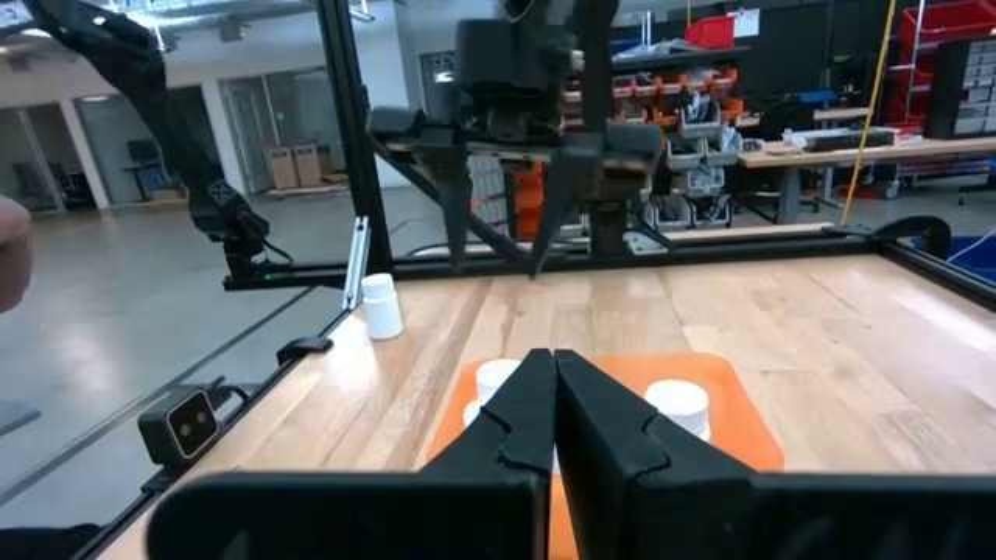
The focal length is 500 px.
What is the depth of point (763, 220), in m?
2.727
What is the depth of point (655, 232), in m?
0.777
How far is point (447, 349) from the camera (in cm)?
55.5
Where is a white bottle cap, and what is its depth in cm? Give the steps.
Position in the image: (679, 399)
Opposite edges: (654, 383), (707, 417)
Size in the image = sqrt((707 - 654)^2 + (417 - 383)^2) = 63 px
Physical size ≈ 3.7 cm
Depth = focal length * physical size / size in the image = 500 * 3.7 / 63 = 29.4 cm
